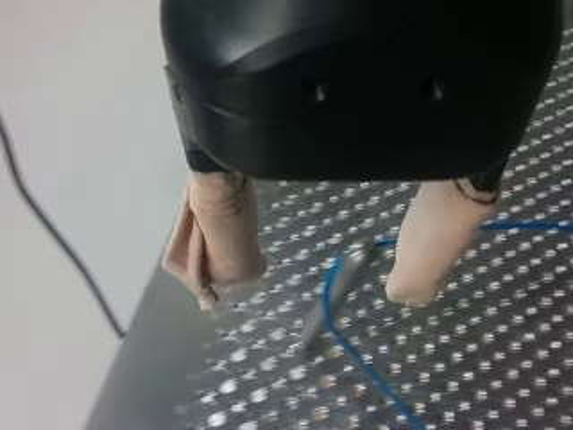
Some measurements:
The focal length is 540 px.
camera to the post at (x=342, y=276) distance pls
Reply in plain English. Roughly 23.5 centimeters from the viewpoint.
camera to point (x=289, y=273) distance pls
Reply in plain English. Roughly 37.8 centimeters from the viewpoint.
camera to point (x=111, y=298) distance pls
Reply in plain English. Roughly 35.9 centimeters from the viewpoint.
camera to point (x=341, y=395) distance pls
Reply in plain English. Roughly 34.6 centimeters from the viewpoint.
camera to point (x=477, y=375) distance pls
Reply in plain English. Roughly 36.2 centimeters from the viewpoint.
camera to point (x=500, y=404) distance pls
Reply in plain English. Roughly 35.5 centimeters from the viewpoint.
